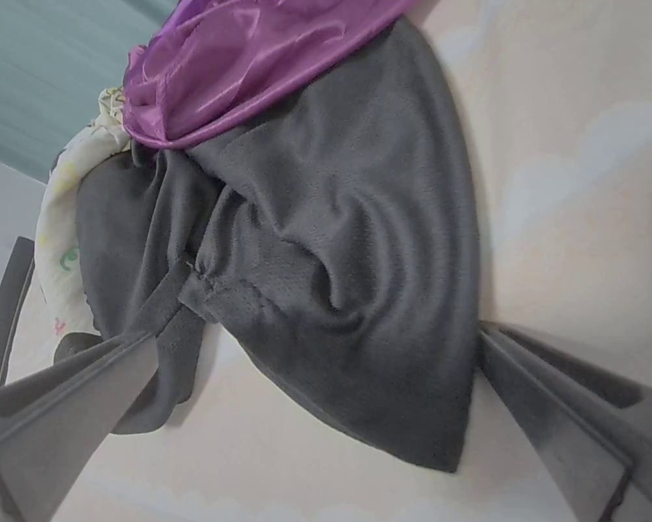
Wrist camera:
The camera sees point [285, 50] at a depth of 13 cm.
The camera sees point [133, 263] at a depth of 16 cm.
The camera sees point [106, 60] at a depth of 125 cm.
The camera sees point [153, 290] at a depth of 16 cm.
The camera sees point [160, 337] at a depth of 15 cm.
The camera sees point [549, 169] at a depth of 8 cm.
